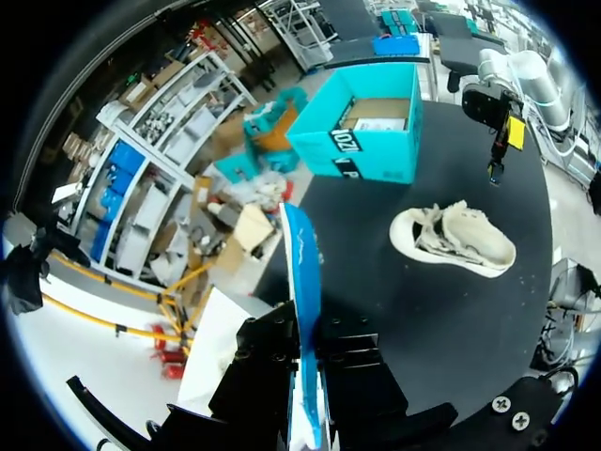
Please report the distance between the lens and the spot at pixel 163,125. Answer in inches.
49.0 in
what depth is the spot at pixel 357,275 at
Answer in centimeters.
39.0 cm
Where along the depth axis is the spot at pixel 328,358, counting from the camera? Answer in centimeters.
7.1 cm
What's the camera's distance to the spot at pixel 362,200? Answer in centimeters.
45.6 cm
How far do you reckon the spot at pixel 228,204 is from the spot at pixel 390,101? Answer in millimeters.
1501 mm
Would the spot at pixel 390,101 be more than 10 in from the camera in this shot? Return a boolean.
true
